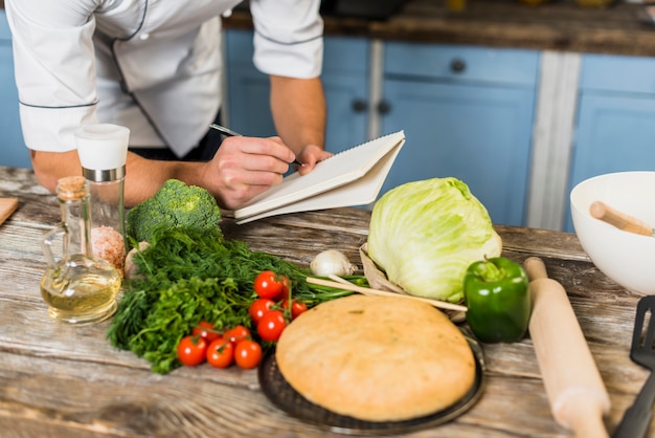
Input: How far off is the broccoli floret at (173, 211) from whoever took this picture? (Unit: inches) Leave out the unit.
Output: 63.9
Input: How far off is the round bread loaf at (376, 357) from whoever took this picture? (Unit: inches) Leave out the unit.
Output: 52.2
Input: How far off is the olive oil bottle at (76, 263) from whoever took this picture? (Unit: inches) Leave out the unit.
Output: 57.9
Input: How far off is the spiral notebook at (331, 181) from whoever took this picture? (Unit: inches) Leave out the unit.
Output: 65.8
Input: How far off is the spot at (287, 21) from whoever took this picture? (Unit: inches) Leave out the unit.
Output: 86.8
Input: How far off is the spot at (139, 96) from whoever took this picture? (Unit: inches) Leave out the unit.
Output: 89.2
